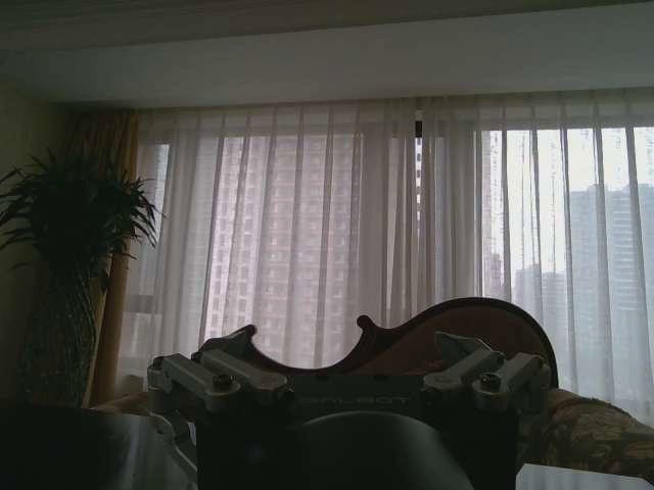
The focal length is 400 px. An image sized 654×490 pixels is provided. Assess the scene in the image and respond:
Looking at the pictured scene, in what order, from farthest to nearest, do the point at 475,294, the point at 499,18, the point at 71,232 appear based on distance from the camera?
1. the point at 475,294
2. the point at 71,232
3. the point at 499,18

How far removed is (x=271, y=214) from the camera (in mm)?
2626

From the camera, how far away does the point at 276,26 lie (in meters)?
1.835

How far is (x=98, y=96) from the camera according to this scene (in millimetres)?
2594

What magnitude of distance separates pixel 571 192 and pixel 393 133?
1113 millimetres

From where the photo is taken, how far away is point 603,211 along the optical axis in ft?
7.475

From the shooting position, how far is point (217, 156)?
9.080ft

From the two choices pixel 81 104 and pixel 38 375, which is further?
pixel 81 104

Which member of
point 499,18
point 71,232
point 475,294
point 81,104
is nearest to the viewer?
point 499,18

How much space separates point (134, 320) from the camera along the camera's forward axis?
2.702 m

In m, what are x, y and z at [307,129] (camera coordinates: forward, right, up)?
(2.683, -0.104, 0.794)

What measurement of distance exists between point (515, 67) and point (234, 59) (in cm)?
145.8

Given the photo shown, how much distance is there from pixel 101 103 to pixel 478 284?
2.731 meters

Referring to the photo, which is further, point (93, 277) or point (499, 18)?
point (93, 277)

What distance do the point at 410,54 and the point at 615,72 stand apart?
3.528ft

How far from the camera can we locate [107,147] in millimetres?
2760

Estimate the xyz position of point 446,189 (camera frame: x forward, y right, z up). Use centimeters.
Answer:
(247.9, 76.5, 36.0)

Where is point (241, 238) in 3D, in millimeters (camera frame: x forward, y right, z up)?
(2634, -532, 59)

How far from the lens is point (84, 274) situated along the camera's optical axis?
2.025 metres

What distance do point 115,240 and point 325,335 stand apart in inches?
50.94

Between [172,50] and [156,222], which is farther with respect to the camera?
[156,222]

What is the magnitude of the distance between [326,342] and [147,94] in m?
1.941

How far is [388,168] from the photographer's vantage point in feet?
8.346
